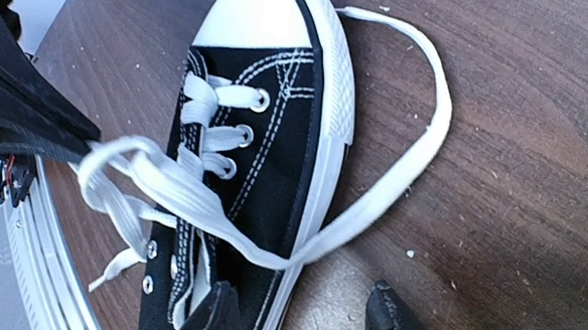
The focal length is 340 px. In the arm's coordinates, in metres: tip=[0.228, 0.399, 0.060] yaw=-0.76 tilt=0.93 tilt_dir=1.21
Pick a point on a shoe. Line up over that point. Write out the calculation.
Shoe: at (242, 186)
Where the gripper would land: (353, 284)
Offset right in the image ≈ -0.036 m
Offset up in the image ≈ 0.041 m
Image right, in the arm's axes = (cos(yaw), sin(yaw)) = (cos(-0.76), sin(-0.76)) = (0.725, -0.689)
Image up, in the arm's axes = (-sin(yaw), cos(yaw)) = (0.689, 0.725)
Move = offset right * image right + offset up * image up = -0.036 * (0.725, -0.689) + 0.041 * (0.689, 0.725) = (0.002, 0.055) m
Target = tip + move = (0.228, 0.399) + (0.002, 0.055) = (0.230, 0.454) m
Length of the move = sqrt(0.002^2 + 0.055^2) = 0.055 m
Lined up before the move (within 0.02 m)? 0.055 >= 0.02, so no
